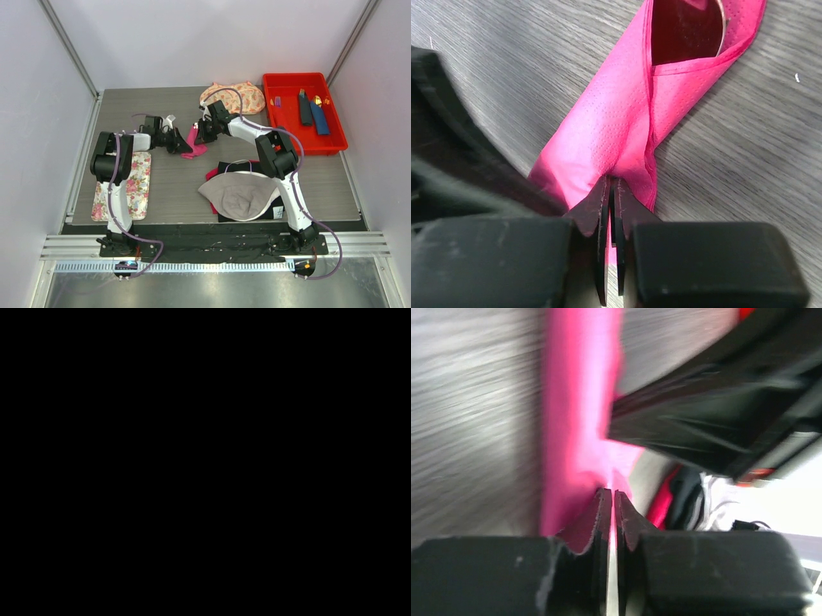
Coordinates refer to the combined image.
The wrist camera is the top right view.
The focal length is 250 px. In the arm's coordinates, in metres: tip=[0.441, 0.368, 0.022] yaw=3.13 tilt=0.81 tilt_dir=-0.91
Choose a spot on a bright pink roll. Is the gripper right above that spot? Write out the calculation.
Bright pink roll: pixel (610, 122)
Spot straight below the gripper: (617, 181)
Offset right in the image ≈ 0.010 m (as if seen from straight overhead; perspective puts the point's pixel left of the landing spot)
Offset up in the image ≈ 0.040 m
Image right, in the arm's axes = (cos(yaw), sin(yaw)) = (cos(3.13), sin(3.13)) = (-1.000, 0.012)
Image up, in the arm's axes = (-sin(yaw), cos(yaw)) = (-0.012, -1.000)
Move = offset right × image right + offset up × image up = 0.010 × (-1.000, 0.012) + 0.040 × (-0.012, -1.000) = (-0.010, -0.040) m
Target = tip + move = (0.441, 0.368) + (-0.010, -0.040) = (0.431, 0.328) m
Distance to move = √((-0.010)² + (-0.040)²) = 0.041 m
Lined up (within 0.02 m)? 0.041 ≥ 0.02, so no
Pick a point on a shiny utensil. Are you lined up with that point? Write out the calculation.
Shiny utensil: pixel (687, 26)
Spot straight below the gripper: (617, 181)
Offset right in the image ≈ 0.039 m
Offset up in the image ≈ 0.081 m
Image right, in the arm's axes = (cos(yaw), sin(yaw)) = (cos(3.13), sin(3.13)) = (-1.000, 0.012)
Image up, in the arm's axes = (-sin(yaw), cos(yaw)) = (-0.012, -1.000)
Move = offset right × image right + offset up × image up = 0.039 × (-1.000, 0.012) + 0.081 × (-0.012, -1.000) = (-0.040, -0.081) m
Target = tip + move = (0.441, 0.368) + (-0.040, -0.081) = (0.401, 0.287) m
Distance to move = √((-0.040)² + (-0.081)²) = 0.090 m
Lined up (within 0.02 m)? 0.090 ≥ 0.02, so no
